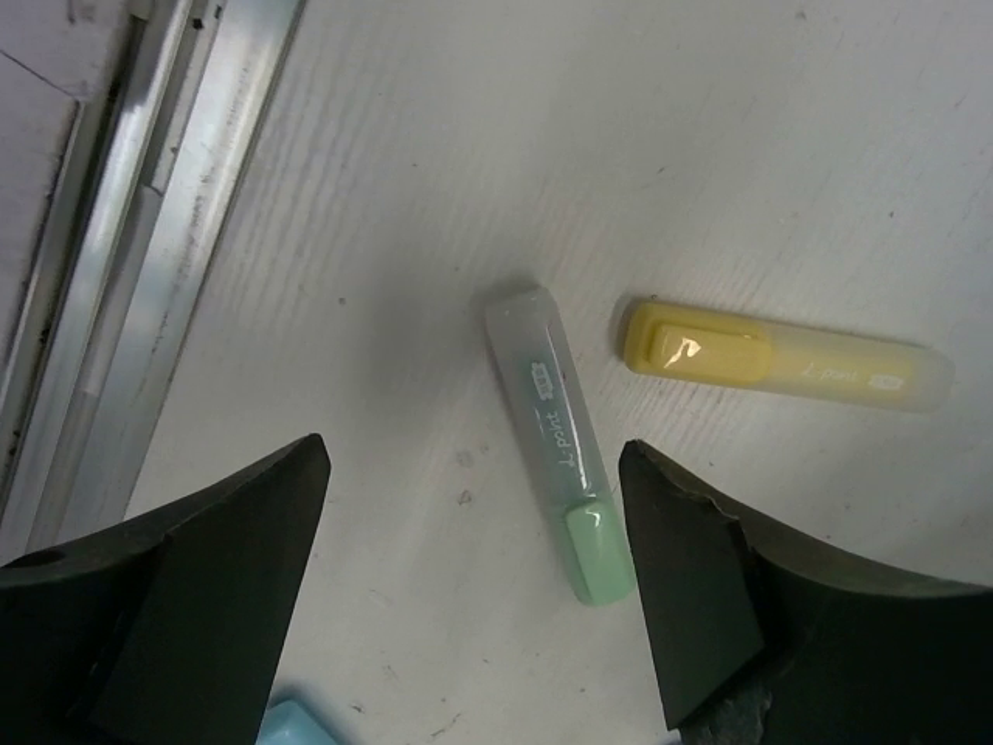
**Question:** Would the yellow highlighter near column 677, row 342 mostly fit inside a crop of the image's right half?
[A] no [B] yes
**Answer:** B

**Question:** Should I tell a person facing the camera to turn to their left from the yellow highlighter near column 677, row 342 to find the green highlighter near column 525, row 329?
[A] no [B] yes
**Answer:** A

